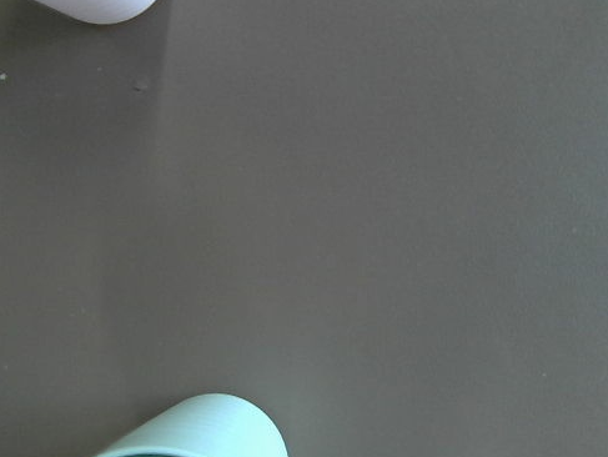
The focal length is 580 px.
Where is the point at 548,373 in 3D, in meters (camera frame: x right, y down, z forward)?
(0.094, 0.056, 0.227)

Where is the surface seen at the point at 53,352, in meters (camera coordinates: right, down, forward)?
(-0.104, 0.052, 0.235)

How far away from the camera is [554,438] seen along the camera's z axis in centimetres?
22.7

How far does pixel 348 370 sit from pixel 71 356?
11.4cm

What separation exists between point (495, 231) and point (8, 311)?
20.1 cm

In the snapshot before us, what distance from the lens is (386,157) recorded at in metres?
0.228

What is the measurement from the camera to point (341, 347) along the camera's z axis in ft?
0.756

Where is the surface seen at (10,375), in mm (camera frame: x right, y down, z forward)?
(-123, 62, 236)

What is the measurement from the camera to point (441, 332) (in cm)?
22.8

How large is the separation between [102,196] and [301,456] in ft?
0.435

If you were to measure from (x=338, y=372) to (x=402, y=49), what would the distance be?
13.0 centimetres

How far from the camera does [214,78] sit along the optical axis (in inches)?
9.10

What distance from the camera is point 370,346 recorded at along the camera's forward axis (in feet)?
0.754

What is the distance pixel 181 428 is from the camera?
0.179 m

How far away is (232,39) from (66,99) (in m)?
0.073

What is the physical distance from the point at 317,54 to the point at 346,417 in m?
0.145

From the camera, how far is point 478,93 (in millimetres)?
227

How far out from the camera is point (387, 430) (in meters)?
0.230
